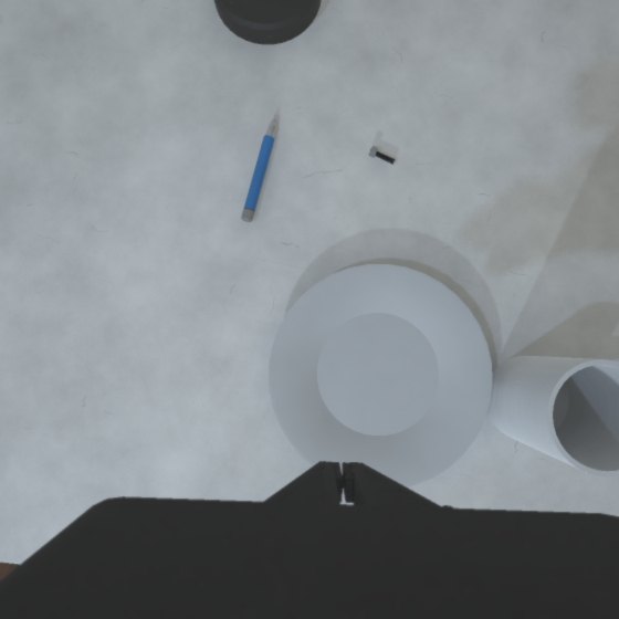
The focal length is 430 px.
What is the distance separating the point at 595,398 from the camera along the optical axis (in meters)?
0.30

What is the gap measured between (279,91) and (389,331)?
0.705 ft

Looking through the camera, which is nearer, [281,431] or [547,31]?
[281,431]

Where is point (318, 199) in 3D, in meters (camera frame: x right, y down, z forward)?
(0.008, -0.088, 0.348)

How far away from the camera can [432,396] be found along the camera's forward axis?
1.087 ft

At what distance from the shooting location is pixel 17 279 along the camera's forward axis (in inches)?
13.49

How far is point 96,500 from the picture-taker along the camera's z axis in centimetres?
32.9

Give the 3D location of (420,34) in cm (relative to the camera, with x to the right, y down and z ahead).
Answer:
(9.2, -22.8, 35.9)

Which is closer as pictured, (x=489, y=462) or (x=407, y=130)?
(x=489, y=462)

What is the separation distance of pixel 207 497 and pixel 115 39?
37.7 cm

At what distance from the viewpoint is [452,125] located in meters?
0.35

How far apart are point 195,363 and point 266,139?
184 millimetres

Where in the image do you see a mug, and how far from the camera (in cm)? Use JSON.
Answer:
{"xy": [574, 409], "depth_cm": 32.3}

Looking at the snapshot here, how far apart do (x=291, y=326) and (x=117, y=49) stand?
0.27m

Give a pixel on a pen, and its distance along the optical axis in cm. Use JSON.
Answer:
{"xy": [259, 174], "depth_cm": 34.1}

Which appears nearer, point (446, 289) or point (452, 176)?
point (446, 289)

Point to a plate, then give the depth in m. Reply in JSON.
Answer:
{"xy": [381, 373], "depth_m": 0.333}

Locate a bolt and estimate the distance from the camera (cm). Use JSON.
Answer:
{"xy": [378, 154], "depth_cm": 34.5}

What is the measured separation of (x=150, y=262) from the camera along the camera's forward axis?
0.34 m

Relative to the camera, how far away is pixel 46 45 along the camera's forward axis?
359mm

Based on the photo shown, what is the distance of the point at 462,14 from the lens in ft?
1.18
